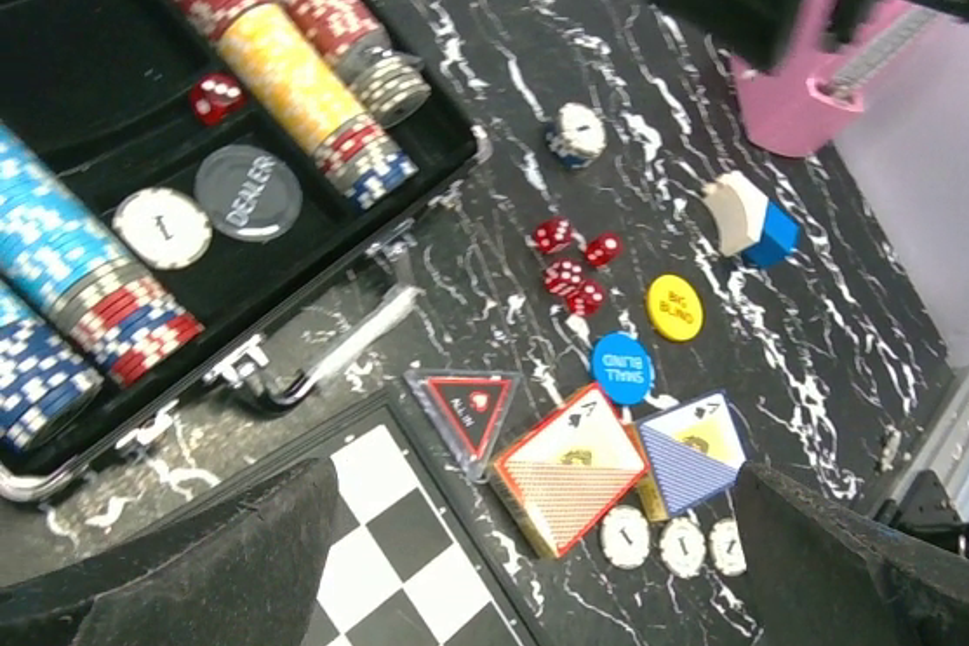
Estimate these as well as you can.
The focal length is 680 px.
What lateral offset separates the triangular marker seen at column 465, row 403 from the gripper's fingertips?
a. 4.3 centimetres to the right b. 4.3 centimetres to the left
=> b
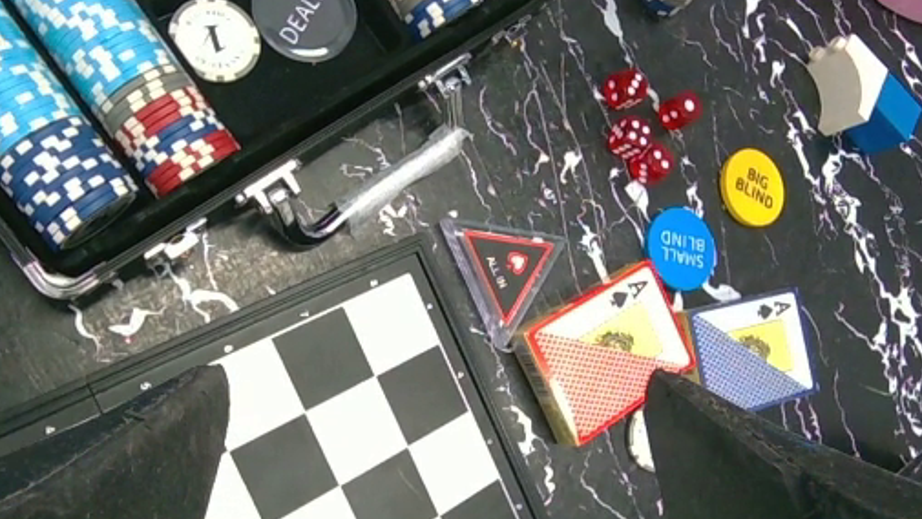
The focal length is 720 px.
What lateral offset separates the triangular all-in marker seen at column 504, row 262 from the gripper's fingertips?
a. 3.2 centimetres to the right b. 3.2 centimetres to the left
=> a
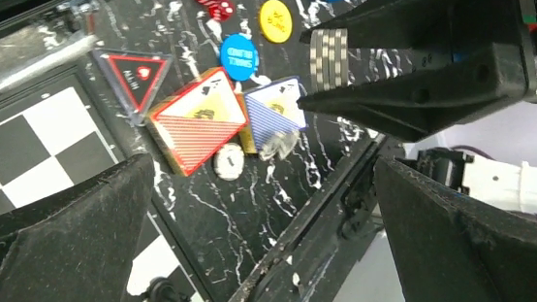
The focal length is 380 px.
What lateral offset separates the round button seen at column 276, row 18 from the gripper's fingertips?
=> 1.1 centimetres to the right
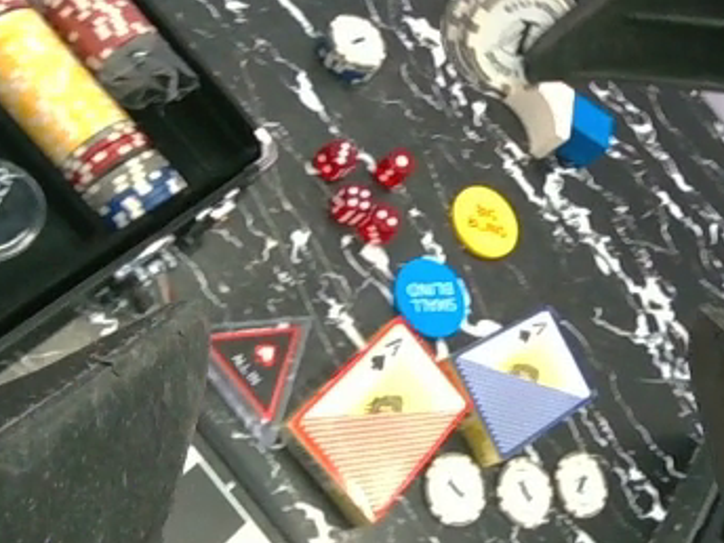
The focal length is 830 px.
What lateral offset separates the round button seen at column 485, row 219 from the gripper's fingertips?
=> 1.9 centimetres to the right
